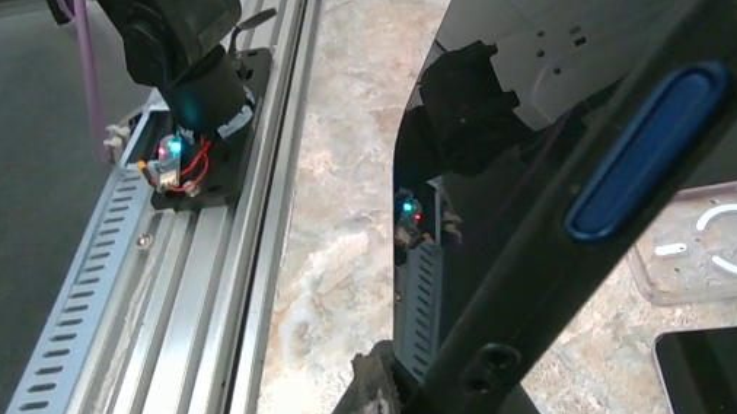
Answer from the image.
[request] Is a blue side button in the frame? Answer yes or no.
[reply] Yes
